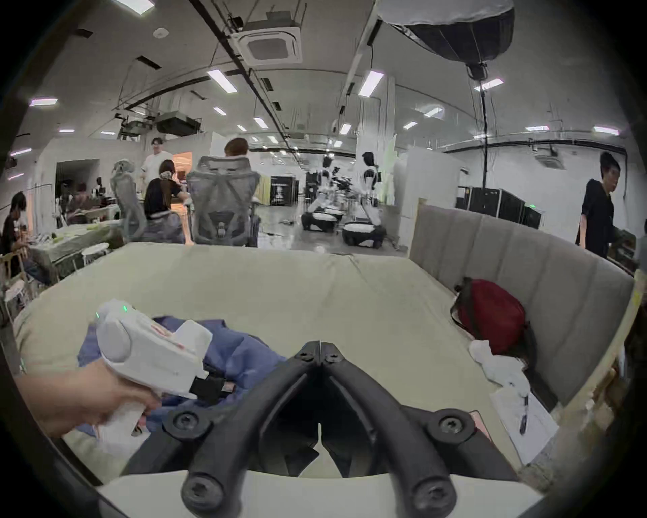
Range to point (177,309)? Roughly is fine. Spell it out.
forty-five centimetres
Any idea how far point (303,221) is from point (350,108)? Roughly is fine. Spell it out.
five hundred eighteen centimetres
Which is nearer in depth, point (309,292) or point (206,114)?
point (309,292)
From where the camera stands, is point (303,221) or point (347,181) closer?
point (347,181)
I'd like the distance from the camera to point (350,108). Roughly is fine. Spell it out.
five hundred forty-eight centimetres
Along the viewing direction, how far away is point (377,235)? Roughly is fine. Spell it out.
two hundred ninety centimetres
